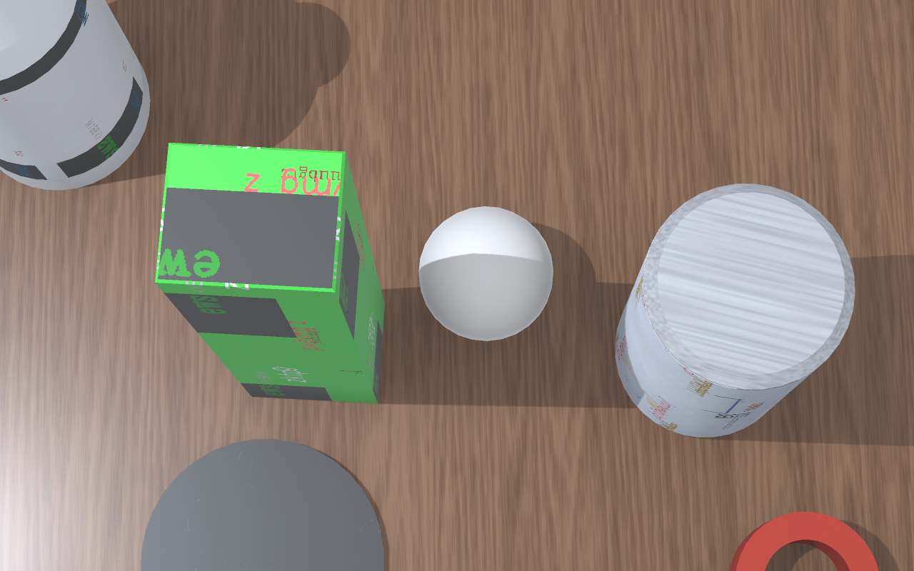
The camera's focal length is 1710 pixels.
farther from viewpoint the box located at x=274, y=268 vs the can located at x=732, y=309: The can.
depth to the ball located at x=485, y=273: 60.5 centimeters.
the can located at x=732, y=309 ↔ the ball located at x=485, y=273 distance: 10.9 centimeters.
depth order point x=538, y=274 vs point x=164, y=199 - farther: Point x=538, y=274.
point x=606, y=0 range from camera: 67.9 centimeters.
